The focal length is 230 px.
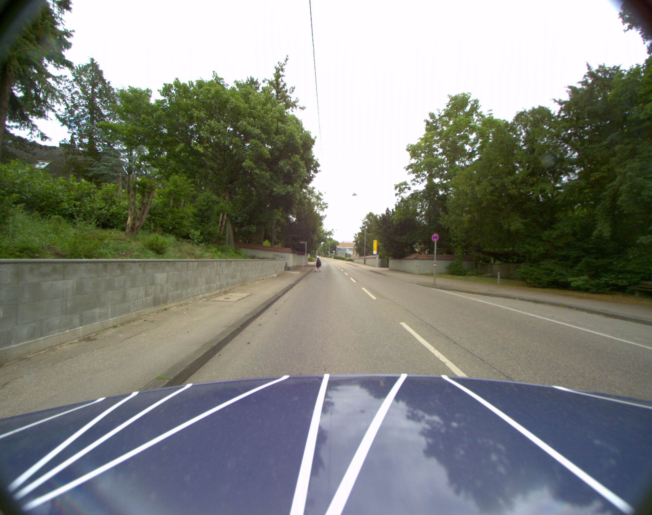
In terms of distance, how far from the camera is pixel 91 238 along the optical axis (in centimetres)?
652

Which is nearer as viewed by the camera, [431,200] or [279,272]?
[279,272]

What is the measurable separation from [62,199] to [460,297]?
14.5 metres

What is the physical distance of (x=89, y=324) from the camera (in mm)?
3793

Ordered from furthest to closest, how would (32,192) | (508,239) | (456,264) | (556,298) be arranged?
(456,264) → (508,239) → (556,298) → (32,192)

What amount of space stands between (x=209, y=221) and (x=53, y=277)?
9484mm

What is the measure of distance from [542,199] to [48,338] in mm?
18222

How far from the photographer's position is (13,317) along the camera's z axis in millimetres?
2854

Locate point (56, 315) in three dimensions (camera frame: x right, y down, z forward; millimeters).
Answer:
(-3903, 802, 3296)

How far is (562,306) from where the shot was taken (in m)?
8.14

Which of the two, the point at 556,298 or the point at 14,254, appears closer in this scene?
the point at 14,254

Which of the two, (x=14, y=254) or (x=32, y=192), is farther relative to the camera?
(x=32, y=192)

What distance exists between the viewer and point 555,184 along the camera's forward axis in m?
12.7

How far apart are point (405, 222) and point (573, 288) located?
1456cm

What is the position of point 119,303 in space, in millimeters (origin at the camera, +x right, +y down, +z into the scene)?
(-3888, 807, 4290)

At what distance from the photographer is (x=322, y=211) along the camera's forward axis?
36.9 m

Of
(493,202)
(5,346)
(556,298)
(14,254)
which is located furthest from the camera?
(493,202)

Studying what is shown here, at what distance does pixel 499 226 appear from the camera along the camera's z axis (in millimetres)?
13927

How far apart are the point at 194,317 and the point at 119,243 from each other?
4.32 m

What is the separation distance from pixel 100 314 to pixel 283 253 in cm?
1927

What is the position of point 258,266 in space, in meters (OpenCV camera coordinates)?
(-3.89, 0.35, 12.88)

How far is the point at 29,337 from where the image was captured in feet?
9.85

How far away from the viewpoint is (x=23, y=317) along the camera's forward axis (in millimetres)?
2944
